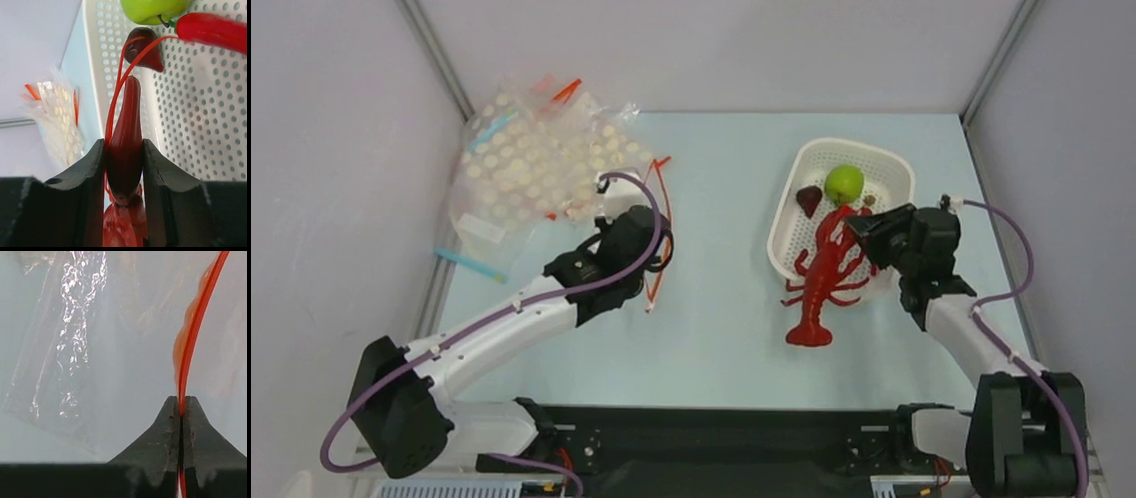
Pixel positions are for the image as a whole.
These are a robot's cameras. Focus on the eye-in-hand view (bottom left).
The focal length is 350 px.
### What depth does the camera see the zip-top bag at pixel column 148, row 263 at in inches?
Its depth is about 13.6 inches.

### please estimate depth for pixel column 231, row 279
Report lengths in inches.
Maybe 13.1 inches.

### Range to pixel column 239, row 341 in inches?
Roughly 12.7 inches from the viewpoint.

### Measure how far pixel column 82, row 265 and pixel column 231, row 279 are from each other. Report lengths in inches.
Just about 5.9 inches.

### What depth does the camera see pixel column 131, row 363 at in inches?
Around 13.1 inches.

